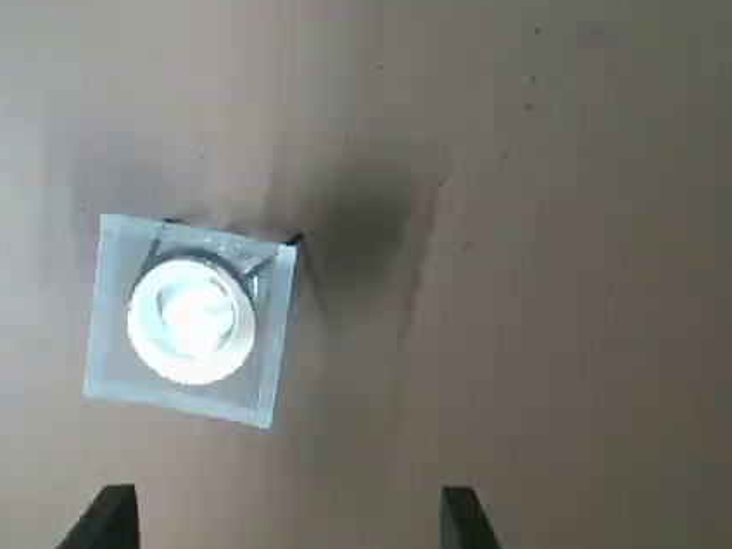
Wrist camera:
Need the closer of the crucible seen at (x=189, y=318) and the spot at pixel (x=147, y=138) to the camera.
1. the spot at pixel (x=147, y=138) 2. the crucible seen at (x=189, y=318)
2.

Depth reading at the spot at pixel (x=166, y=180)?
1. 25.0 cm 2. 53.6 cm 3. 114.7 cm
2.

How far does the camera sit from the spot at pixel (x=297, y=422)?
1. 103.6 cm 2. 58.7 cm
2.

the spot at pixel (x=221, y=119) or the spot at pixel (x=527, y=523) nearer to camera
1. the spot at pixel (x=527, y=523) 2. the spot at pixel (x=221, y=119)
2.

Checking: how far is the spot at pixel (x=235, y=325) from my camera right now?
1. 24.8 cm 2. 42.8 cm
2.

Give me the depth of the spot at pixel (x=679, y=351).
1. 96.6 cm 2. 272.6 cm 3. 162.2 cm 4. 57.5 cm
4.

